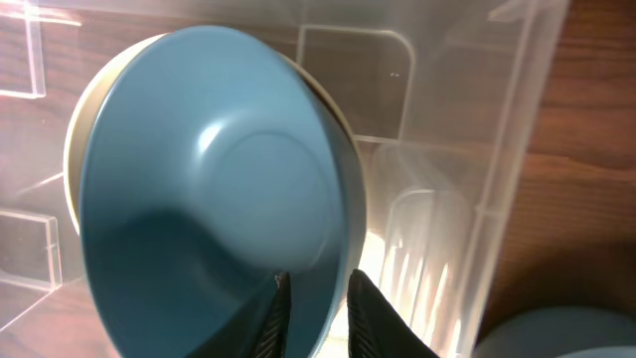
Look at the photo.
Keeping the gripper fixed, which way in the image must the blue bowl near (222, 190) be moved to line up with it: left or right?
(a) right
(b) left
(a)
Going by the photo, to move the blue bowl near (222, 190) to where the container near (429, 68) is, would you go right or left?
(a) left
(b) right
(b)
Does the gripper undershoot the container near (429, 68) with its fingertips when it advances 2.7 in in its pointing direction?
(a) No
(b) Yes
(b)
